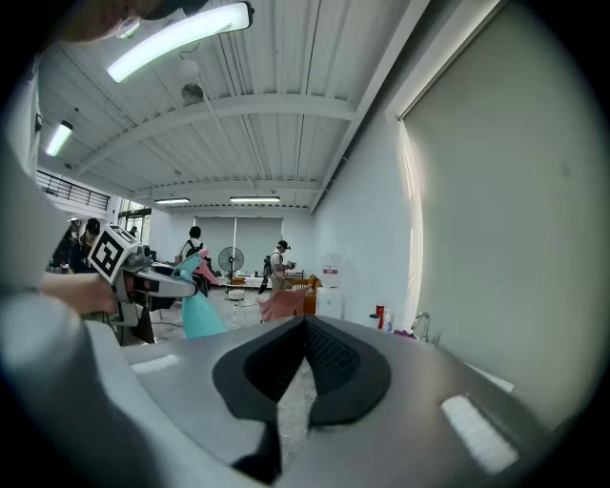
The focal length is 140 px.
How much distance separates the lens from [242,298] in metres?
3.603

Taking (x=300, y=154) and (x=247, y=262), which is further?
(x=247, y=262)

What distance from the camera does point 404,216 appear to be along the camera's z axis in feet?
2.942

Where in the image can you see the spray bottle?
[197, 310]

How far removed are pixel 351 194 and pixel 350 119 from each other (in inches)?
36.80

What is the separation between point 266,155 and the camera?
85.57 inches

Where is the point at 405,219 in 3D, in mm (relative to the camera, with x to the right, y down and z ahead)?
(701, -167, 885)

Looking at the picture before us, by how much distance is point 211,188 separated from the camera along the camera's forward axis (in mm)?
2831

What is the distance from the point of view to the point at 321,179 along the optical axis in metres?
2.996

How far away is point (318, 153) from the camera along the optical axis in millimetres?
2139

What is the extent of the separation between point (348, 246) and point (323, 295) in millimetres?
734

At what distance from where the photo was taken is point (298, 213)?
448.1 cm

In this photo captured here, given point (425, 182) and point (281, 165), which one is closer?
point (425, 182)

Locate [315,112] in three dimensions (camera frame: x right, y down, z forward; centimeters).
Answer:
(10.6, -131.4, 115.2)

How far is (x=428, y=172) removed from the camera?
2.549 ft

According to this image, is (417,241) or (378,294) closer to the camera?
(417,241)

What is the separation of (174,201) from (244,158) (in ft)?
8.091

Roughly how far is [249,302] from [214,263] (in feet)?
6.273
